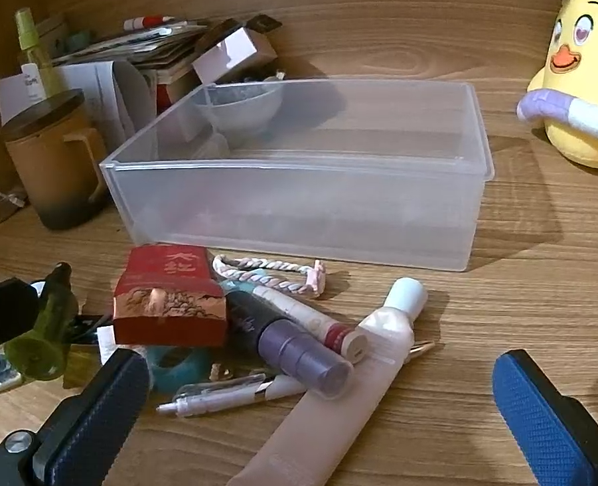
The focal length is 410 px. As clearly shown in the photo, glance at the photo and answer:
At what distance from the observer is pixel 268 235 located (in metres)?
0.272

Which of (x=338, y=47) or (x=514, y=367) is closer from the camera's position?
(x=514, y=367)

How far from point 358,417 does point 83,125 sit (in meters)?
0.330

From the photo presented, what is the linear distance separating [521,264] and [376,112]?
0.610 feet

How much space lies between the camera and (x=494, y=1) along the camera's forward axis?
0.346 meters

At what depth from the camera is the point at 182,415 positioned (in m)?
0.189

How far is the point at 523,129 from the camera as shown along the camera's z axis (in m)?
0.386

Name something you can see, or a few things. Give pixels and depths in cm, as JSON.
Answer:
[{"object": "desk", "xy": [558, 329], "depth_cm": 19.6}, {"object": "pen", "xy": [227, 396], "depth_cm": 19.1}, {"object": "packet", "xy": [166, 307], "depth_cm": 18.2}, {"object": "bin", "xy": [300, 176], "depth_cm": 23.2}]

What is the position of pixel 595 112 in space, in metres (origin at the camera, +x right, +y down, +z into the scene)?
(0.223, -0.099, 0.240)

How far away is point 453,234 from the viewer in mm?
228

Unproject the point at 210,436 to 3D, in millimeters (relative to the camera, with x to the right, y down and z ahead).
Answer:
(-44, 95, 183)

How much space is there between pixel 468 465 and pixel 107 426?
0.488 ft

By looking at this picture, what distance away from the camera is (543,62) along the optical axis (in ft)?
1.209

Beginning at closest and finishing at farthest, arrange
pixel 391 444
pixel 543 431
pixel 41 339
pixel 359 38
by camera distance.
pixel 543 431 < pixel 391 444 < pixel 41 339 < pixel 359 38

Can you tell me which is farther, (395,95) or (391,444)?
(395,95)

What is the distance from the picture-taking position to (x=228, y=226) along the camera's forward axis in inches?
10.90

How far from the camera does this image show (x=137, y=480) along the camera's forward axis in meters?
0.165

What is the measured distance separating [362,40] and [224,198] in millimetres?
281
